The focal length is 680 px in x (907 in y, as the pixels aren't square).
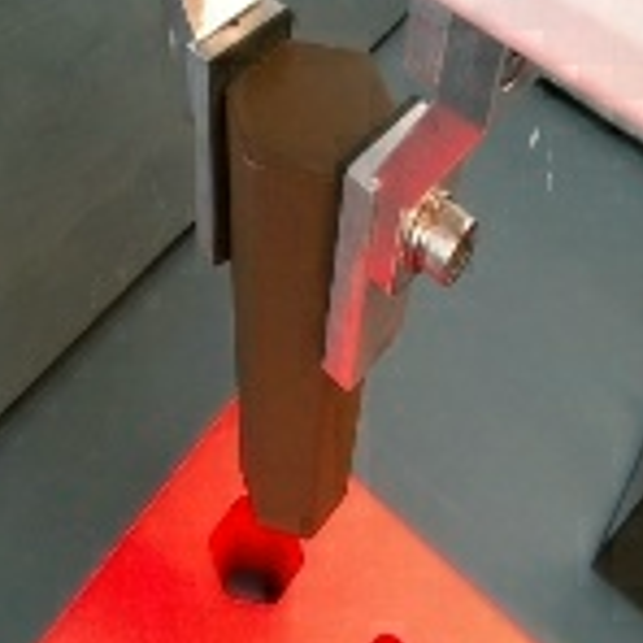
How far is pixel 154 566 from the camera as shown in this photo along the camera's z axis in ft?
0.80

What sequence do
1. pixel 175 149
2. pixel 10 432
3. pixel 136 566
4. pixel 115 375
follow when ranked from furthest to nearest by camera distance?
1. pixel 175 149
2. pixel 115 375
3. pixel 10 432
4. pixel 136 566

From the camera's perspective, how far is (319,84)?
0.14m

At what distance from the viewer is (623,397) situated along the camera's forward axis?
14.95 inches

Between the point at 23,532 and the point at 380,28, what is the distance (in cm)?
35.1

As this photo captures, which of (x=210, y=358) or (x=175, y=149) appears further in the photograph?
(x=175, y=149)

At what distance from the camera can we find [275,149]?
12.6cm

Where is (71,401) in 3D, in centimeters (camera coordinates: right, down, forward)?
(-12.6, 3.0, 33.1)

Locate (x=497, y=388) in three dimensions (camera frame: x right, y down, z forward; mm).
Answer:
(93, 28, 371)

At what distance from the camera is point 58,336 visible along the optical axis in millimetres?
334

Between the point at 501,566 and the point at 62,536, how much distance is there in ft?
0.67

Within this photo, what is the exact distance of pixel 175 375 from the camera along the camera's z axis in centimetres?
34.8

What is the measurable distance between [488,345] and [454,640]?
0.16m

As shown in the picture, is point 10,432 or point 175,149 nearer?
point 10,432

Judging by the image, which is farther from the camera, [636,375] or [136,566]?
[636,375]

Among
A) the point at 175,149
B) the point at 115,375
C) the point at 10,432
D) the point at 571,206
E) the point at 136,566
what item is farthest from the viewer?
the point at 571,206

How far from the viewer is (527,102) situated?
1.630 ft

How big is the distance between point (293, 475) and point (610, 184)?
358mm

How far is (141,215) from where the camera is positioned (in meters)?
0.37

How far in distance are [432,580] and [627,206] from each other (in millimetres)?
280

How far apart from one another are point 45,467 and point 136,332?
74mm

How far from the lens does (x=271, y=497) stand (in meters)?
0.19

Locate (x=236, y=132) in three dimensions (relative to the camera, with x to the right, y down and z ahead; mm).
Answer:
(-16, -26, 130)
